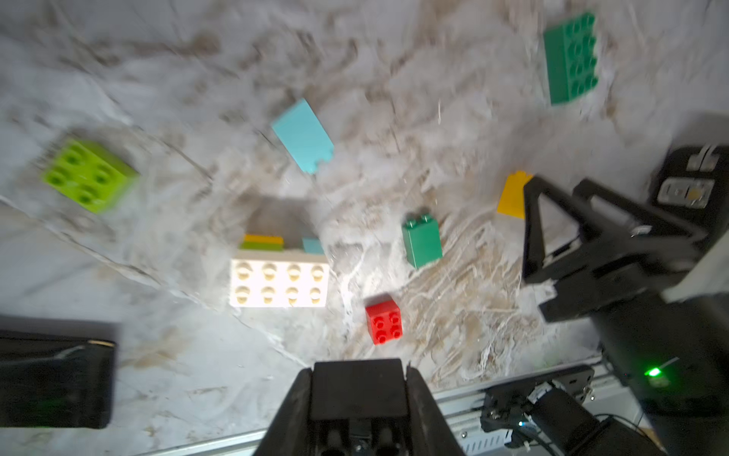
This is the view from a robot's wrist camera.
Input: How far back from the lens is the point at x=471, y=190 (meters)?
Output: 0.264
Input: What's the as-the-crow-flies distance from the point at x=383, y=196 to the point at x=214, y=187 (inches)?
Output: 5.6
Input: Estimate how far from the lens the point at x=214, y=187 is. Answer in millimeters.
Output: 201
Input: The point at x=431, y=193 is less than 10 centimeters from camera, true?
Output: nope
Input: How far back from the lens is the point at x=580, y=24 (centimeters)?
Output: 22.1
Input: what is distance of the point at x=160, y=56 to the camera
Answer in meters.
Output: 0.172
